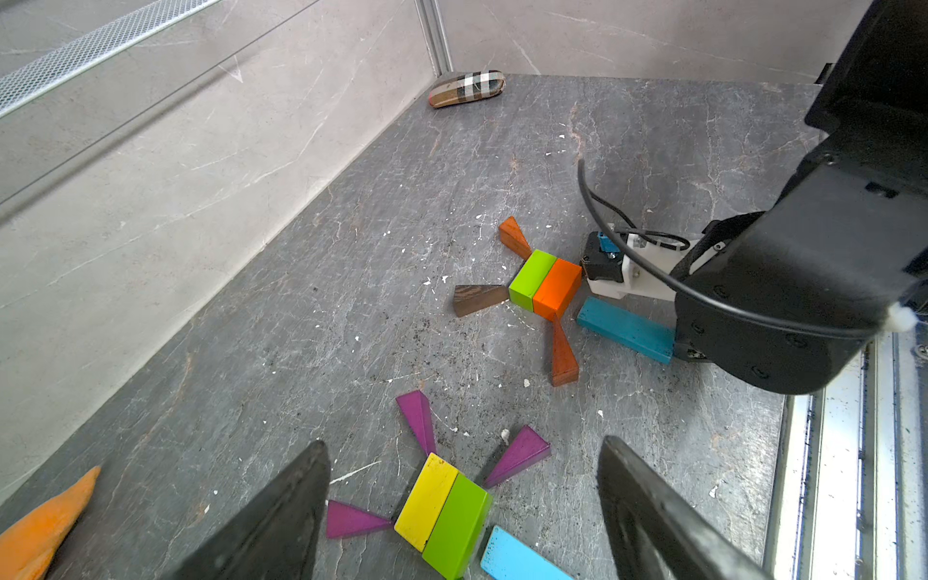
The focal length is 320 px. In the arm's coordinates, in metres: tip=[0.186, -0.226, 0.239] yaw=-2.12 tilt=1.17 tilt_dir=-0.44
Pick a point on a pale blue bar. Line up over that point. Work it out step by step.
Pale blue bar: at (517, 560)
Where the gripper would land: (534, 525)
Offset right in the image ≈ -0.014 m
Offset up in the image ≈ -0.021 m
Image right, in the arm's axes = (cos(yaw), sin(yaw)) = (cos(-2.12), sin(-2.12)) = (-0.522, -0.853)
Image up, in the arm's axes = (-sin(yaw), cos(yaw)) = (0.853, -0.522)
Move = offset right × image right + offset up × image up = -0.014 × (-0.522, -0.853) + (-0.021) × (0.853, -0.522) = (-0.011, 0.023) m
Goal = tip + move = (0.186, -0.226) + (-0.011, 0.023) = (0.175, -0.203) m
Distance to move = √((-0.011)² + 0.023²) = 0.025 m
Lined up before moving (within 0.02 m)? 0.025 ≥ 0.02, so no
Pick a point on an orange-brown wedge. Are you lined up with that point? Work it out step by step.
Orange-brown wedge: at (562, 356)
Where the gripper would land: (534, 525)
Offset right in the image ≈ 0.046 m
Offset up in the image ≈ 0.118 m
Image right, in the arm's axes = (cos(yaw), sin(yaw)) = (cos(-2.12), sin(-2.12)) = (-0.522, -0.853)
Image up, in the arm's axes = (-sin(yaw), cos(yaw)) = (0.853, -0.522)
Move = offset right × image right + offset up × image up = 0.046 × (-0.522, -0.853) + 0.118 × (0.853, -0.522) = (0.077, -0.101) m
Goal = tip + move = (0.186, -0.226) + (0.077, -0.101) = (0.263, -0.327) m
Distance to move = √(0.077² + (-0.101)²) = 0.127 m
Lined up (within 0.02 m)? 0.127 ≥ 0.02, so no
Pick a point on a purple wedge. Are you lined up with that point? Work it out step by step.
Purple wedge: at (517, 455)
Where the gripper would land: (534, 525)
Offset right in the image ≈ -0.005 m
Offset up in the image ≈ 0.043 m
Image right, in the arm's axes = (cos(yaw), sin(yaw)) = (cos(-2.12), sin(-2.12)) = (-0.522, -0.853)
Image up, in the arm's axes = (-sin(yaw), cos(yaw)) = (0.853, -0.522)
Move = offset right × image right + offset up × image up = -0.005 × (-0.522, -0.853) + 0.043 × (0.853, -0.522) = (0.039, -0.018) m
Goal = tip + move = (0.186, -0.226) + (0.039, -0.018) = (0.225, -0.244) m
Distance to move = √(0.039² + (-0.018)²) = 0.043 m
Lined up (within 0.02 m)? 0.043 ≥ 0.02, so no
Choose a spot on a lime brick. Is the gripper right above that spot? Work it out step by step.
Lime brick: at (532, 277)
Where the gripper would land: (534, 525)
Offset right in the image ≈ 0.030 m
Offset up in the image ≈ 0.210 m
Image right, in the arm's axes = (cos(yaw), sin(yaw)) = (cos(-2.12), sin(-2.12)) = (-0.522, -0.853)
Image up, in the arm's axes = (-sin(yaw), cos(yaw)) = (0.853, -0.522)
Move = offset right × image right + offset up × image up = 0.030 × (-0.522, -0.853) + 0.210 × (0.853, -0.522) = (0.163, -0.135) m
Goal = tip + move = (0.186, -0.226) + (0.163, -0.135) = (0.349, -0.361) m
Distance to move = √(0.163² + (-0.135)²) = 0.212 m
Lined up (within 0.02 m)? 0.212 ≥ 0.02, so no
